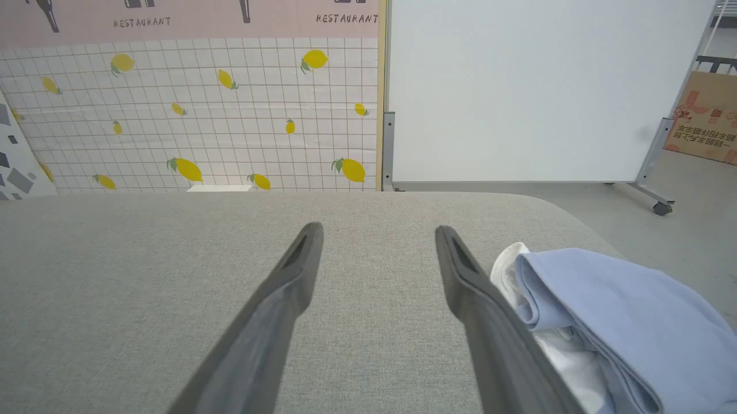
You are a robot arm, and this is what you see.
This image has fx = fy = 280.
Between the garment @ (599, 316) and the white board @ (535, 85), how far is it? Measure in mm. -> About 1084 millimeters apart.
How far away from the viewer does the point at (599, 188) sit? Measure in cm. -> Around 135.0 centimeters.
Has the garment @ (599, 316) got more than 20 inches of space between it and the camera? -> Nope
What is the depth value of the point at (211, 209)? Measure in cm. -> 44.4 centimeters, roughly.
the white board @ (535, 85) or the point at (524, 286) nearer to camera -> Going with the point at (524, 286).
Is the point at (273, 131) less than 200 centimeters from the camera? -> Yep
